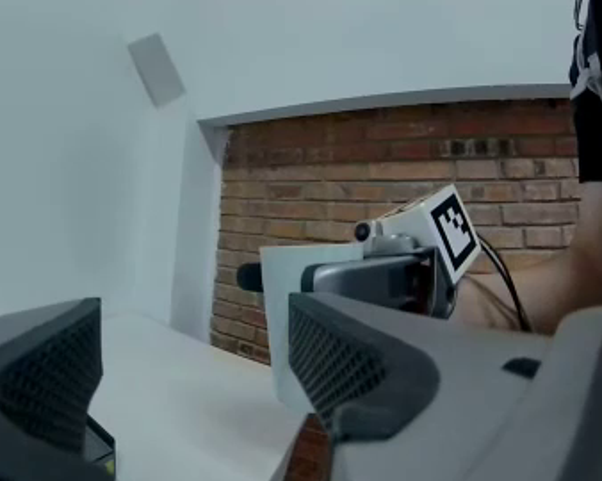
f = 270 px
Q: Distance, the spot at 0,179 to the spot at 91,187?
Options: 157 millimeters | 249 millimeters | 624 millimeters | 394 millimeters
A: 249 millimeters
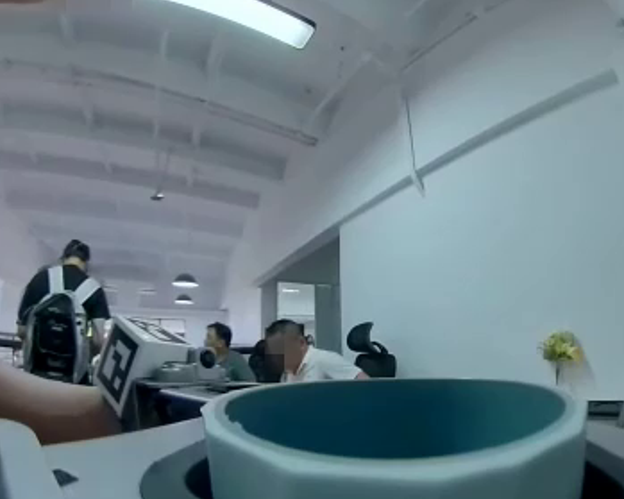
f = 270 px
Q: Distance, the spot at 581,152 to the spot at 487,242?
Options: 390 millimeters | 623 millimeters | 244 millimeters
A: 623 millimeters
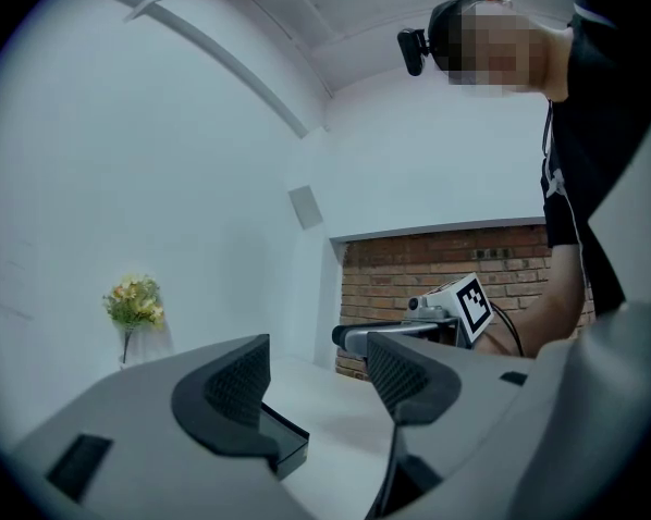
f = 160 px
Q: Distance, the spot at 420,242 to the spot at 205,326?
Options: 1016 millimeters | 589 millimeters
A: 1016 millimeters
